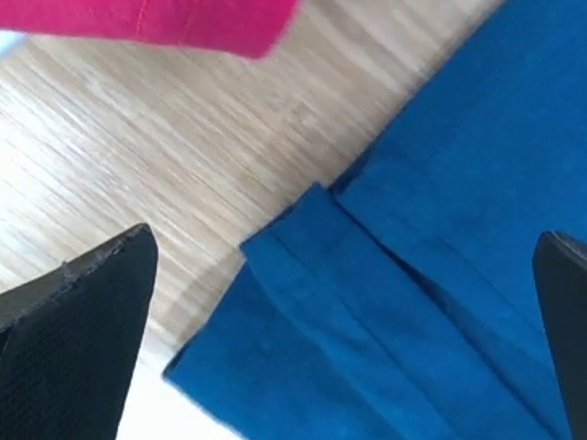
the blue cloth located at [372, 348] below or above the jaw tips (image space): below
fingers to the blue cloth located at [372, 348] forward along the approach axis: 0.8 centimeters
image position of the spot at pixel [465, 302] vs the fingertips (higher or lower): lower
